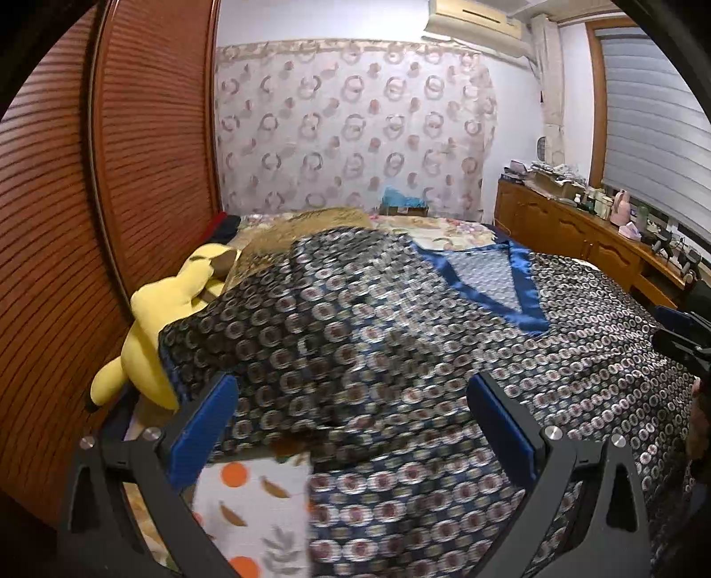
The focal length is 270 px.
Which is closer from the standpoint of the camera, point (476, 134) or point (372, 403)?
point (372, 403)

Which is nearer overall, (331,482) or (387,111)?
(331,482)

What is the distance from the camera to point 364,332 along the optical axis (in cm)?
20.7

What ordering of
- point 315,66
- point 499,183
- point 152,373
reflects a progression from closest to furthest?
point 152,373
point 315,66
point 499,183

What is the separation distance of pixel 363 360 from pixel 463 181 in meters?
2.222

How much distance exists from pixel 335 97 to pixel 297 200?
0.868m

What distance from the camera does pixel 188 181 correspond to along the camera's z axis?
84.5 cm

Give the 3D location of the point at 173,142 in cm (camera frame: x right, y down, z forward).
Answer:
(-62.1, -52.8, 68.4)

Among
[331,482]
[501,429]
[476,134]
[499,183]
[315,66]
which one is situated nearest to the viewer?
[501,429]

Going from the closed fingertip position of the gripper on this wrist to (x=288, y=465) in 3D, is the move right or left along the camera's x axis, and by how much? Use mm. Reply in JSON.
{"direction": "left", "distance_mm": 45}

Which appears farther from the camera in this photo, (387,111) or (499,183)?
(499,183)

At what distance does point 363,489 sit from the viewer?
0.446 feet

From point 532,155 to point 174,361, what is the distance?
2780mm

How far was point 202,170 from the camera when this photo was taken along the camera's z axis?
3.115 feet

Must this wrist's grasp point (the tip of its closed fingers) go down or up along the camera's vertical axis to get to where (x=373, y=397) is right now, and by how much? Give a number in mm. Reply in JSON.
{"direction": "down", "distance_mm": 35}

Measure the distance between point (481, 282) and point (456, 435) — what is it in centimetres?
25.4

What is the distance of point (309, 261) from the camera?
0.880 feet

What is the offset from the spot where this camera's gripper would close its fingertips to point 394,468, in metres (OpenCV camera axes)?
(0.027, 0.075, 0.018)

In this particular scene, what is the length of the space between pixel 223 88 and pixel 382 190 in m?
1.530

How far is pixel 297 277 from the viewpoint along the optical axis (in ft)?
0.816

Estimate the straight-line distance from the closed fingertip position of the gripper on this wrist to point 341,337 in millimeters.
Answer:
73

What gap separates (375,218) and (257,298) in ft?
4.219

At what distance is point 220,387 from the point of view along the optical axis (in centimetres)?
9.3

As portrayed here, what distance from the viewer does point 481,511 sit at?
0.121 meters

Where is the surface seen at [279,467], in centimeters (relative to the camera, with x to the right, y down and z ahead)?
(-5.1, 12.0, 15.9)

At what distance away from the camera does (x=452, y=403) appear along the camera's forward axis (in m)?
0.192

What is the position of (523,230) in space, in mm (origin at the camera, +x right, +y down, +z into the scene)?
(1323, -505, 1781)
